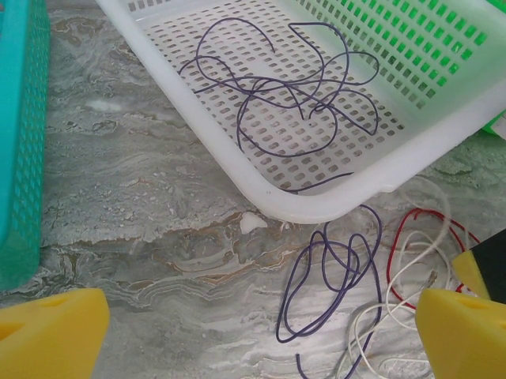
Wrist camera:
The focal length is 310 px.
From the fingertips, the distance to the white basket at (403, 150) comes to 12.1 cm.
To point right at the teal basket at (25, 31), I need to shift 13.8 cm to the left and 7.8 cm up.
Measured along the approach axis, the fingertips are short of the teal basket at (25, 31) by 13.2 cm.
